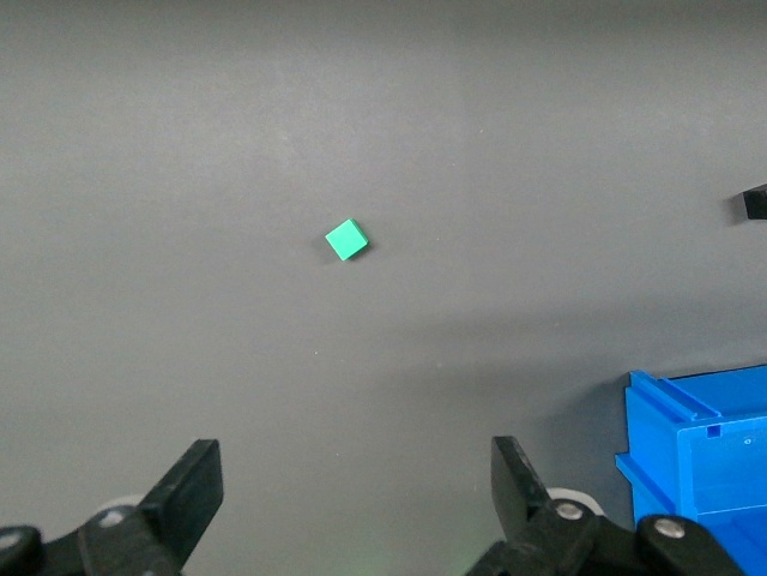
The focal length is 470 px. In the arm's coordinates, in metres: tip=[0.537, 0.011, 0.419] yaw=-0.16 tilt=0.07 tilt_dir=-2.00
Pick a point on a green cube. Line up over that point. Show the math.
Green cube: at (348, 239)
Spot straight below the gripper: (385, 290)
Offset right in the image: about -0.042 m
Offset up in the image: about 0.065 m
Image right, in the arm's axes = (cos(yaw), sin(yaw)) = (cos(-0.16), sin(-0.16)) = (0.987, -0.159)
Image up, in the arm's axes = (-sin(yaw), cos(yaw)) = (0.159, 0.987)
Move = offset right * image right + offset up * image up = -0.042 * (0.987, -0.159) + 0.065 * (0.159, 0.987) = (-0.031, 0.071) m
Target = tip + move = (0.537, 0.011) + (-0.031, 0.071) = (0.506, 0.082) m
Length of the move = sqrt((-0.031)^2 + 0.071^2) = 0.077 m
Lined up before moving (within 0.02 m)? 0.077 >= 0.02, so no
